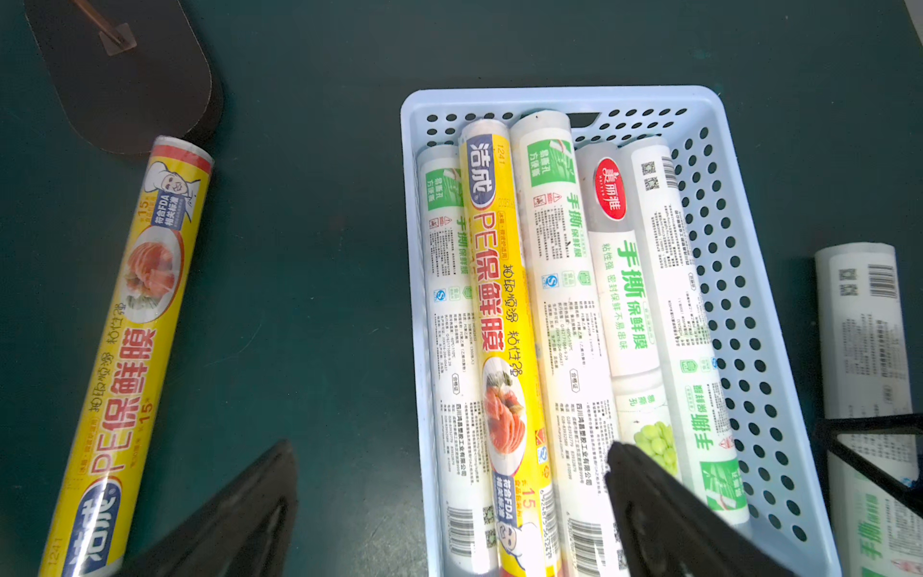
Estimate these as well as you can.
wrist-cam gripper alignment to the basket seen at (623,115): right: 132 millimetres, up: 82 millimetres
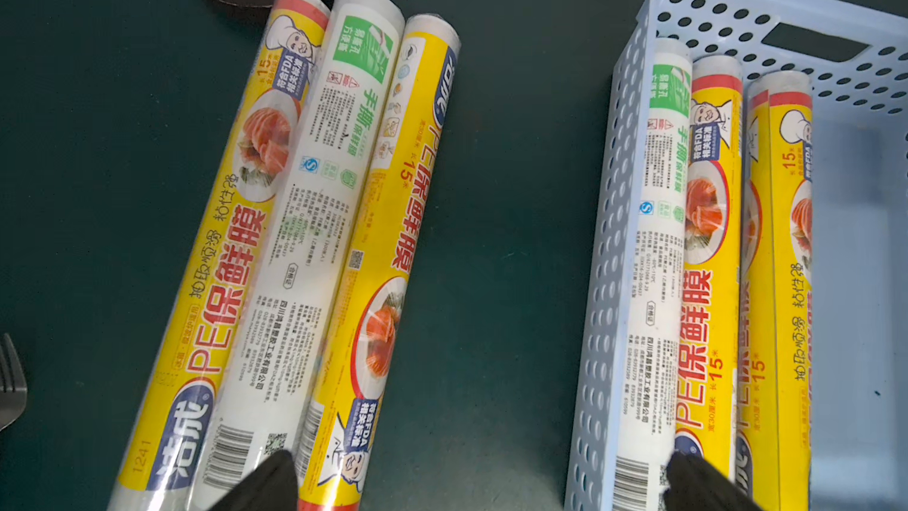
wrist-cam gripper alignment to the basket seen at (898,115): right: 319 millimetres, up: 36 millimetres
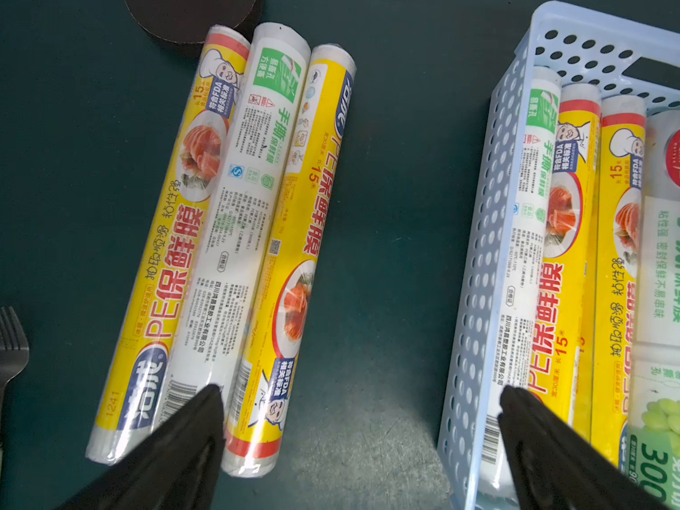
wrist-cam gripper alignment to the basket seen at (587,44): right: 162 millimetres, up: 108 millimetres
